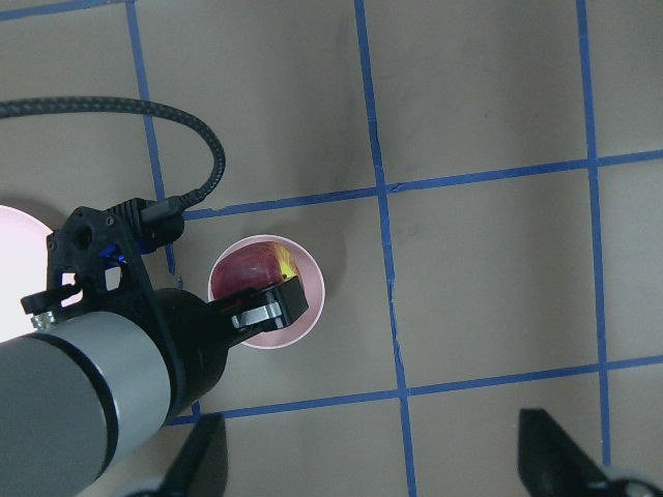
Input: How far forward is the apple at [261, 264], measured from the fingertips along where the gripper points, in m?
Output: 0.313
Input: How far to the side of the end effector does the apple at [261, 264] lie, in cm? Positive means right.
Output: -8.5
